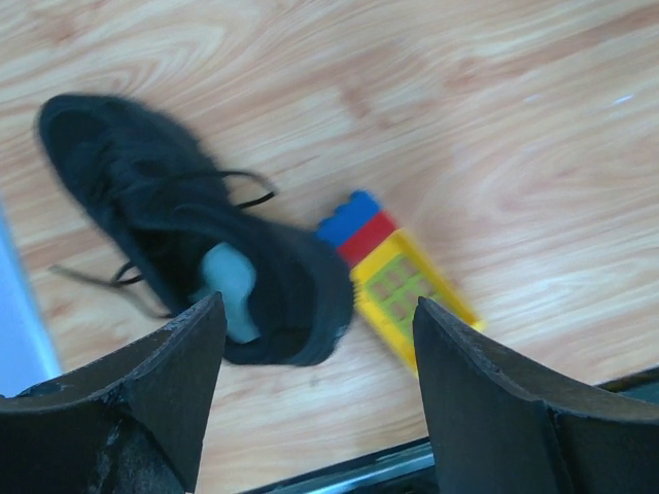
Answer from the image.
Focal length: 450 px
closer: the surface at (439,437) or the surface at (310,121)	the surface at (439,437)
the surface at (108,225) depth estimate	28.1 centimeters
estimated 3D distance, the surface at (439,437) to the surface at (324,130)	29.2 centimeters
point-to-point distance the surface at (504,33)–the surface at (358,455)	36.6 centimeters
Distance (the surface at (108,225), the surface at (221,118))	14.0 centimeters
